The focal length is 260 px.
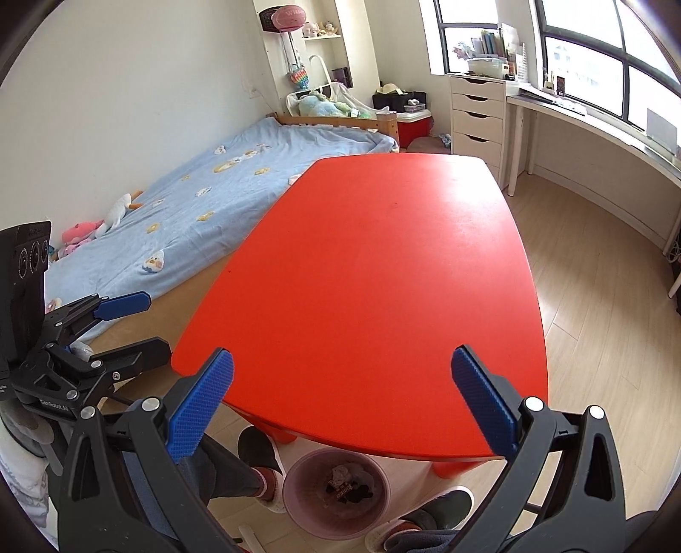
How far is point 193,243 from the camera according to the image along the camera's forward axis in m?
0.685

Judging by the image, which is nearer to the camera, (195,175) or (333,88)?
(195,175)

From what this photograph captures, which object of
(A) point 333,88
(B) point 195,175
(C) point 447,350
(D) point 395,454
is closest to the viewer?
(D) point 395,454

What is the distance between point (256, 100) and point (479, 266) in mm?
1875

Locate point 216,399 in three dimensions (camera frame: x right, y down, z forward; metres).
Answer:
(-0.051, 0.051, 0.090)

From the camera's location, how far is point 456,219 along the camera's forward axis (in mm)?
442

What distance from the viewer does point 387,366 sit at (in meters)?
0.280

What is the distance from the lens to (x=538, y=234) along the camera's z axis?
1.029 metres

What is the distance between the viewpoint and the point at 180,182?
1.255 m

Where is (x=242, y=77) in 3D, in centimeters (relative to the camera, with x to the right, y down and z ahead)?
(-68.2, -137.1, 133.9)

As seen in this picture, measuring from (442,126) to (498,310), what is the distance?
6.981ft

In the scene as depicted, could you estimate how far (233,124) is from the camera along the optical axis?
150.5cm

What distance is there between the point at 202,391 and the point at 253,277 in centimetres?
36.7

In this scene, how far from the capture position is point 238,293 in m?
0.412

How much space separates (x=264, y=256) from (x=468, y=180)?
0.488m

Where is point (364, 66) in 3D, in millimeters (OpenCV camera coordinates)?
(192, -1712, 1648)

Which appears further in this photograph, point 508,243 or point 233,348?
point 508,243

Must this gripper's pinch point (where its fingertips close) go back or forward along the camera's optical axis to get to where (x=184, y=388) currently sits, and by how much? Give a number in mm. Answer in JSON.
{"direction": "back", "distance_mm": 53}

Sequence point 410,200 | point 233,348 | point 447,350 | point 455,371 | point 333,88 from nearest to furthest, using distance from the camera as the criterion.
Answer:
point 455,371, point 447,350, point 233,348, point 410,200, point 333,88

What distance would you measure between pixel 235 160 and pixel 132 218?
673mm

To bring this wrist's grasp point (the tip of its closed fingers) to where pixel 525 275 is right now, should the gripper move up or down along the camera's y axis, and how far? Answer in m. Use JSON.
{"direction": "up", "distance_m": 0.037}

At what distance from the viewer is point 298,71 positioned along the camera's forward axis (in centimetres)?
134.7

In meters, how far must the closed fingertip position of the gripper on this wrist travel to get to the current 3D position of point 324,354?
0.188

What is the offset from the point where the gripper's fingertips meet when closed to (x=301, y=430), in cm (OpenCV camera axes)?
(-4.3, 12.8, 11.3)

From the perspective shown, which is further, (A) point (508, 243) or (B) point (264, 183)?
(B) point (264, 183)

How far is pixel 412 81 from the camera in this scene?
1.730 meters

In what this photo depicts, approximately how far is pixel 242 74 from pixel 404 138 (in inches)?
51.43
